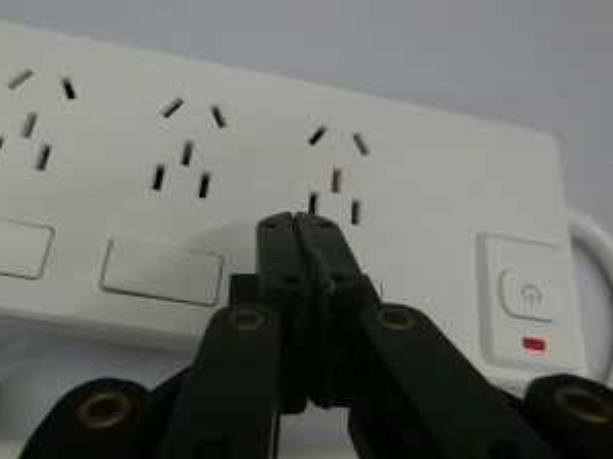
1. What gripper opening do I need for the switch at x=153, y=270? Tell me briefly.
Just about 13 mm.
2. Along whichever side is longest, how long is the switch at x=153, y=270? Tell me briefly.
Approximately 28 mm.
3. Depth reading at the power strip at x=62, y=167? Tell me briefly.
Looks like 121 mm.
